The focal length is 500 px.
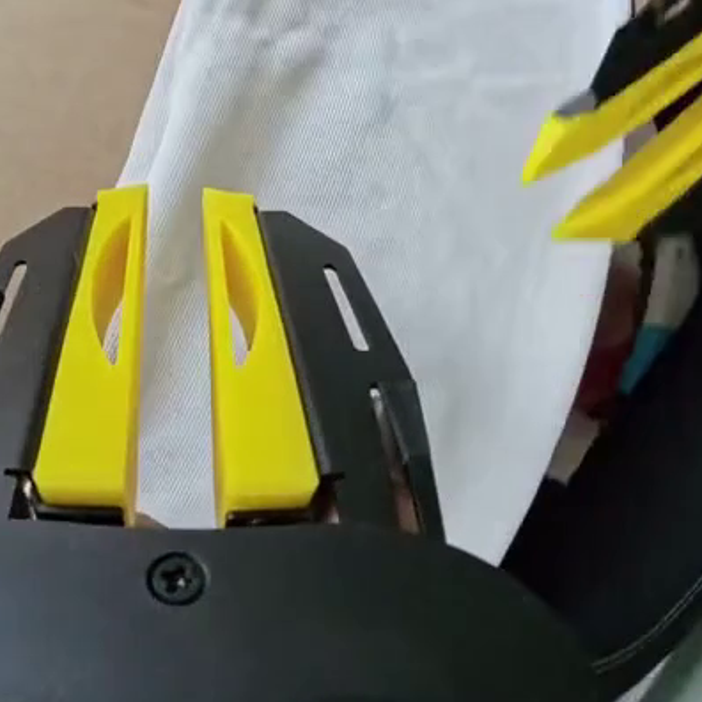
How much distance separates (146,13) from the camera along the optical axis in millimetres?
272

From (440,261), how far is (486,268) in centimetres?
3.5

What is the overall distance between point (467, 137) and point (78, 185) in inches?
10.60

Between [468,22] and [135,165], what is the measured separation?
28.2cm

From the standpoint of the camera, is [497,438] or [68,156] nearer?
[68,156]

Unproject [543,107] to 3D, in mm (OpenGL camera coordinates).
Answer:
(162, 172, -360)

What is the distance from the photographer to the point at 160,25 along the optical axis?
0.276 metres

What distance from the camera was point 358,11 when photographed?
310 mm

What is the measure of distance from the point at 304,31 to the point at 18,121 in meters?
0.211

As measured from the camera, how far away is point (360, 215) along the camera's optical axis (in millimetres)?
313

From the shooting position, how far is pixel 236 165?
0.283 m

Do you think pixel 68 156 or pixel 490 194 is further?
pixel 490 194

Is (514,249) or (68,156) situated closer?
(68,156)

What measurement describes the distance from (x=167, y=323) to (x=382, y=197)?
0.157m

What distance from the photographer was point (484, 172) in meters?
0.342

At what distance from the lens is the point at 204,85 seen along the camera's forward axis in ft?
0.898

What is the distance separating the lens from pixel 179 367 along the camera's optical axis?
0.901 feet

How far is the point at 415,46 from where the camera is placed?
32.6 cm

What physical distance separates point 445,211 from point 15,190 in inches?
11.27

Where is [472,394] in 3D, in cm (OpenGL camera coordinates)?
(8.0, -3.0, -34.2)

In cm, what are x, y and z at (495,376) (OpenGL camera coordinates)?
(9.7, -2.0, -34.7)
